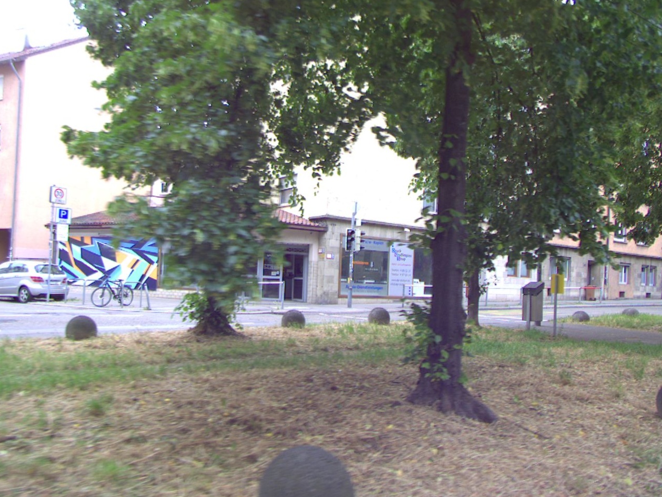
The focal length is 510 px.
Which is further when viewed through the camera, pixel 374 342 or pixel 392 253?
pixel 392 253

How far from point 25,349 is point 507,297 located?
25188mm

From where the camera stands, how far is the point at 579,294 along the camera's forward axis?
3326 centimetres

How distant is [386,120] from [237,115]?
3.60 ft

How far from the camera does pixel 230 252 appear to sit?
111 inches

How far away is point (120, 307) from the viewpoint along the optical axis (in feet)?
52.0

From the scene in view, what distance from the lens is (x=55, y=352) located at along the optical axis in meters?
5.86

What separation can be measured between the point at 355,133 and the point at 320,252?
16232mm

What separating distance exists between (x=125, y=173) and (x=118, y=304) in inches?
570

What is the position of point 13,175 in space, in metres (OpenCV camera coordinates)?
(-17.55, -3.89, 27.15)

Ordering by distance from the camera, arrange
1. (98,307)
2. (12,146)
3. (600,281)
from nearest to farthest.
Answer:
(98,307), (12,146), (600,281)

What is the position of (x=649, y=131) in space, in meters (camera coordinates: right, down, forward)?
(4.87, -1.71, 8.40)

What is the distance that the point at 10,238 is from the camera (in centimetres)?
2698

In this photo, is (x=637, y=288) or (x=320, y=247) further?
(x=637, y=288)

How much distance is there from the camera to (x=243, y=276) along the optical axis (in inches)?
112

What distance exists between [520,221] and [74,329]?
6.53 m

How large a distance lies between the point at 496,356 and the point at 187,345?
4.12 metres

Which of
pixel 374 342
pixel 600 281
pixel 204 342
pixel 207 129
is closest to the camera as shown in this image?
pixel 207 129

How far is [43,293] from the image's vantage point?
21.0 metres

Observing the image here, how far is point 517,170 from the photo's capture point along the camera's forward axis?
5889 mm

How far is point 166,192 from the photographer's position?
11.0ft

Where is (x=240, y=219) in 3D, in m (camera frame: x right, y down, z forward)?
(-0.53, -0.16, 2.99)

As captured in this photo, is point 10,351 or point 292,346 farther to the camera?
point 292,346
